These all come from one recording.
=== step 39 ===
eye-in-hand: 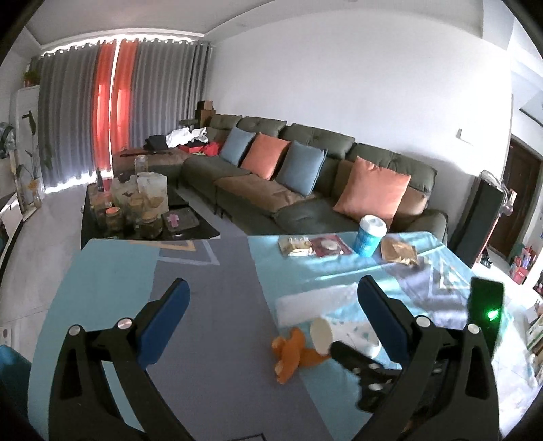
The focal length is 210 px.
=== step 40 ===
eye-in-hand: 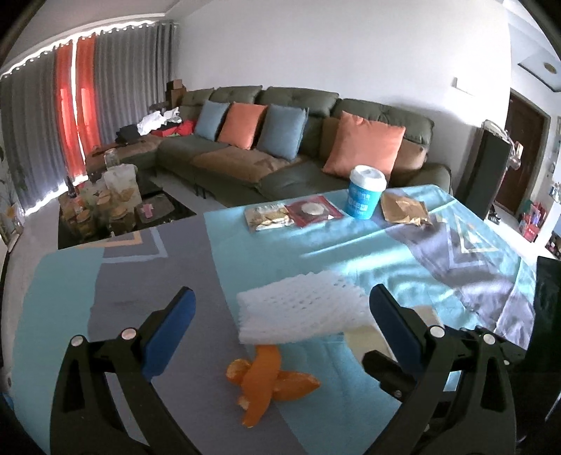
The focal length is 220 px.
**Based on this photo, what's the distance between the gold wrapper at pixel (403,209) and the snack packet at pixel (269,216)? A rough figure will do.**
Between the gold wrapper at pixel (403,209) and the snack packet at pixel (269,216), the distance is 238 mm.

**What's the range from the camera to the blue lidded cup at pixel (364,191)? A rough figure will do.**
The distance from the camera to the blue lidded cup at pixel (364,191) is 298 mm.

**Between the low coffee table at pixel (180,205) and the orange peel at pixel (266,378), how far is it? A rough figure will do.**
In the real scene, the orange peel at pixel (266,378) and the low coffee table at pixel (180,205) are separated by 883 mm, point to point.

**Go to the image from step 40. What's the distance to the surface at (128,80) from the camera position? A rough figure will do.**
Relative to the camera, the surface at (128,80) sits at a depth of 2095 mm.

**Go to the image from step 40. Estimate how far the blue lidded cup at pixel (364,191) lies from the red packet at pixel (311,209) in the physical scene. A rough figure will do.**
A straight line from the red packet at pixel (311,209) to the blue lidded cup at pixel (364,191) would be 87 mm long.

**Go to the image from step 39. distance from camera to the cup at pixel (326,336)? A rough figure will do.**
Seen from the camera, the cup at pixel (326,336) lies at a depth of 185 mm.

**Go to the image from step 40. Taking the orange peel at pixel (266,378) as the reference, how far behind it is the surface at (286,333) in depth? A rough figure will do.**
Taking the orange peel at pixel (266,378) as the reference, the surface at (286,333) is farther away by 26 mm.

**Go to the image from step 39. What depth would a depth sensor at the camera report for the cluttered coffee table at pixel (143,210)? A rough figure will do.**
The depth of the cluttered coffee table at pixel (143,210) is 859 mm.

